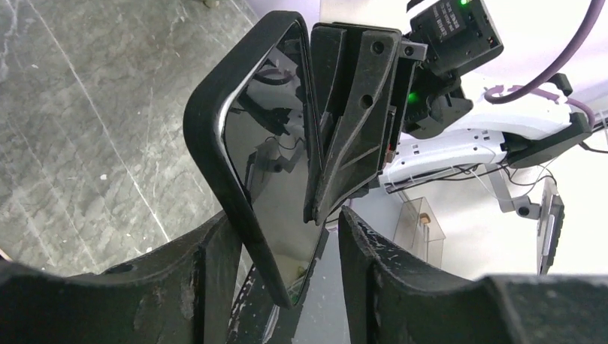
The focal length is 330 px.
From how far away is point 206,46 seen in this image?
539mm

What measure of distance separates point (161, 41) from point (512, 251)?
4.643 ft

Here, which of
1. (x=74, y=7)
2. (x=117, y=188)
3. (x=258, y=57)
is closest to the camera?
(x=258, y=57)

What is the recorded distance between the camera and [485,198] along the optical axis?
1.118 meters

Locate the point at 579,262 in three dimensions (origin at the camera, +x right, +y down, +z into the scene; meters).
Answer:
(1.062, 0.349, 1.233)

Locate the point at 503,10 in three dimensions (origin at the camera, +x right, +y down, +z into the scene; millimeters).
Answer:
(375, -304, 602)

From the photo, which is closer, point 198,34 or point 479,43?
point 479,43

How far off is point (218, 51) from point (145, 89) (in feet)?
0.582

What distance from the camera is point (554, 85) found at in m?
0.426

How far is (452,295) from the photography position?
4.2cm

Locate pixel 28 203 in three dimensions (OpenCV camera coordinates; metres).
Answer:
(-0.253, 0.029, 0.294)

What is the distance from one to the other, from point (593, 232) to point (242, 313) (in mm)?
1290

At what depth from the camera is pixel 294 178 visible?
0.161 metres

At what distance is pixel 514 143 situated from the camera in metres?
0.471

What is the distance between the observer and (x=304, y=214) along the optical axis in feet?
0.610

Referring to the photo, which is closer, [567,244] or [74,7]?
[74,7]

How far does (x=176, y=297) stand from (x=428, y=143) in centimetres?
50.4

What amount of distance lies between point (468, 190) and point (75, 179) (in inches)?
43.98

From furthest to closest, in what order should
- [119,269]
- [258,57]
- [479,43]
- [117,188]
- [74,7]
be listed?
[74,7]
[117,188]
[479,43]
[258,57]
[119,269]

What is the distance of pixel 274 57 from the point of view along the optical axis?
0.116 meters

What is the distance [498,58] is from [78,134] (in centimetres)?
74.3

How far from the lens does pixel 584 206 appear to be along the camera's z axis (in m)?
1.051

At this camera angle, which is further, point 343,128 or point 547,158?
point 547,158
